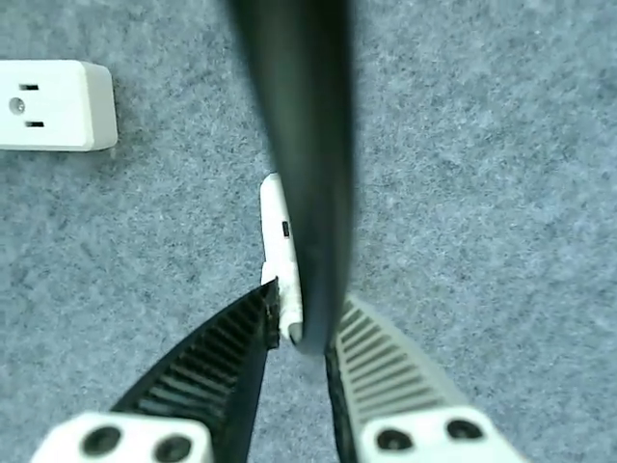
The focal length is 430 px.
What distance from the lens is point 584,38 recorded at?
146 mm

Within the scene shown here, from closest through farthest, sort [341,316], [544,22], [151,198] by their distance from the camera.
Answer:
1. [341,316]
2. [544,22]
3. [151,198]

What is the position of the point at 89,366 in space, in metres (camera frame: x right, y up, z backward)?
(-0.102, -0.062, -0.204)

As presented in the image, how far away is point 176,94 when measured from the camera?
16.0 centimetres

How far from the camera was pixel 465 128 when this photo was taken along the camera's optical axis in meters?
0.159

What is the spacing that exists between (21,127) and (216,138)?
2.50 inches

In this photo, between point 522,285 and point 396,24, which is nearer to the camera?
point 396,24

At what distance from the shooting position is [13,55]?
160 mm

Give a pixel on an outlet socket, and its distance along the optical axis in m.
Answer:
[53, 107], 0.142 m

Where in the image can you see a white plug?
[281, 232]

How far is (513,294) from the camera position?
17.9 cm

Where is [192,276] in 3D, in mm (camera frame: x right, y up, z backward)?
(-49, -19, -185)

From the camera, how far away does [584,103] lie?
0.502 ft

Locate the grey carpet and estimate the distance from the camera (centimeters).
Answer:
[482,193], 16.6 centimeters

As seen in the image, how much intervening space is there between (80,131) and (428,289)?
0.142 metres

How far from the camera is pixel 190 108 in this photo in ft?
0.531

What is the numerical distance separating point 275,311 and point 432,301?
0.085 meters

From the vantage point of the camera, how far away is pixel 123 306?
192 millimetres

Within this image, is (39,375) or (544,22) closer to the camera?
(544,22)

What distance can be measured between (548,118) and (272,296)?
11.6cm
